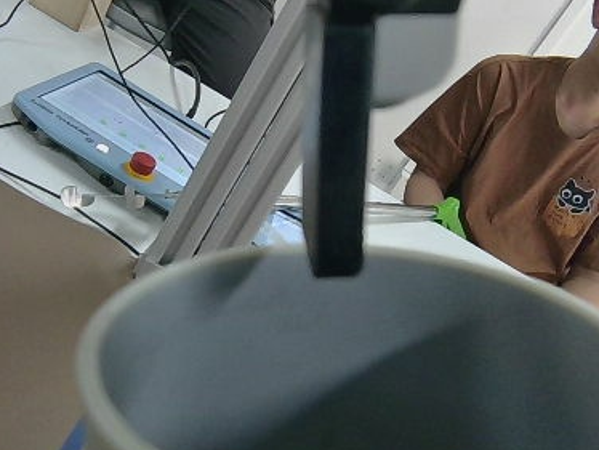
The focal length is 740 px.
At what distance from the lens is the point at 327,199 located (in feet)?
0.38

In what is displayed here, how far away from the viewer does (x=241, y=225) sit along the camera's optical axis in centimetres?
52.6

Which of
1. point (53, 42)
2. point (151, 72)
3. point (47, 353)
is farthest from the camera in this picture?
point (151, 72)

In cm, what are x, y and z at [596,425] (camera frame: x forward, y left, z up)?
(12.3, -4.8, -3.2)

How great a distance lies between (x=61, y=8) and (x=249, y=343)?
1120 mm

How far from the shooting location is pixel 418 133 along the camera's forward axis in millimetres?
1548

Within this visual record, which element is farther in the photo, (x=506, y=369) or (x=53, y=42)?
(x=53, y=42)

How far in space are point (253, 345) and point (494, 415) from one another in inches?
1.82

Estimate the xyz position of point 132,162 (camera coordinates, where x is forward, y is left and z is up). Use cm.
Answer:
(82.4, 18.8, 7.0)

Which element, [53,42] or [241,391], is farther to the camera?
[53,42]

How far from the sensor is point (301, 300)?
0.475 feet

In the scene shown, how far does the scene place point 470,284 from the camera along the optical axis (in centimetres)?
13.8

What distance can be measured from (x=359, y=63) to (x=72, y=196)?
0.73 m

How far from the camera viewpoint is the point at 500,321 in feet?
0.45

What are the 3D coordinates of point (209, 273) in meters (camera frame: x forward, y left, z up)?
(0.135, 0.017, -0.009)

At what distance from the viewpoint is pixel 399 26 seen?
111 millimetres

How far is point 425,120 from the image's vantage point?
154.4 cm

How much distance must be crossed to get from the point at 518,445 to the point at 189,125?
0.91m

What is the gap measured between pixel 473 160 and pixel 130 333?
1457mm

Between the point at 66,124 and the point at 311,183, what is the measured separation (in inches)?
30.76

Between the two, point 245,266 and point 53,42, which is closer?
point 245,266

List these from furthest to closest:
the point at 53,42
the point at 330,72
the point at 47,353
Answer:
1. the point at 53,42
2. the point at 47,353
3. the point at 330,72

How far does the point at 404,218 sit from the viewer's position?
3.956 ft
